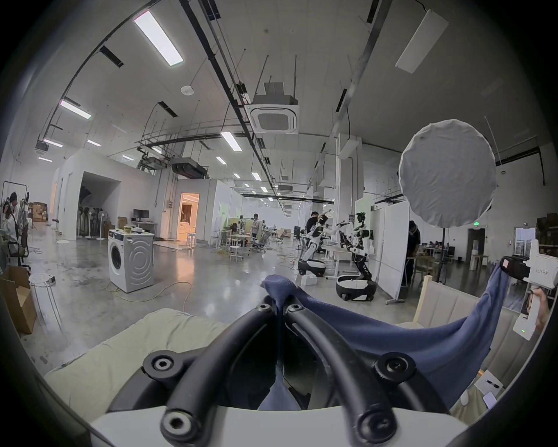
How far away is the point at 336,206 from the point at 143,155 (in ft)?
27.462

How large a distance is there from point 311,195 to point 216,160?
508.6 centimetres

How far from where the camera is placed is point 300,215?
760.1 cm

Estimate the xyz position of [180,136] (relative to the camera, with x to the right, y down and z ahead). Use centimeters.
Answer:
(-447.5, -400.7, 598.5)

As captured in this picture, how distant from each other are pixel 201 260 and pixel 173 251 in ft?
4.619

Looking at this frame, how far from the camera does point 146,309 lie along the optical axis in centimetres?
137.5

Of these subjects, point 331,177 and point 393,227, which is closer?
point 393,227

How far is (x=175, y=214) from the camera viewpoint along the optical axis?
266.90 inches

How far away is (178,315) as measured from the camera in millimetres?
890

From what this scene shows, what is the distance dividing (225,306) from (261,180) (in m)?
6.687

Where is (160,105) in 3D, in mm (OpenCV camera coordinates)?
(-4432, -4418, 4051)

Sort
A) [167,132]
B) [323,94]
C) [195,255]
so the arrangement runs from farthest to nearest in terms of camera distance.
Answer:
[167,132] → [195,255] → [323,94]

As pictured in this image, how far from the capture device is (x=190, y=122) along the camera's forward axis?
5.363 m

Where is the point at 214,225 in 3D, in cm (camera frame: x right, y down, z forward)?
(-282.4, 4.1, 681.5)

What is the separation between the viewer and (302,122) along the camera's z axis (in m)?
5.566

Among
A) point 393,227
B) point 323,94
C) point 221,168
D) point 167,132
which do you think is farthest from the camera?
point 221,168

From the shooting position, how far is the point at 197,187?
686.6 cm

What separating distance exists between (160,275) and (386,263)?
14.836 ft

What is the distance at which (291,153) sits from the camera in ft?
25.528

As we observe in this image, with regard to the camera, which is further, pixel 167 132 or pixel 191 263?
pixel 167 132

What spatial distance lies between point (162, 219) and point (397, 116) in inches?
392.37

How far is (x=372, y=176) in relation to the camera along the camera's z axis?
6.612m

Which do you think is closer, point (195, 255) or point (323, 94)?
point (323, 94)
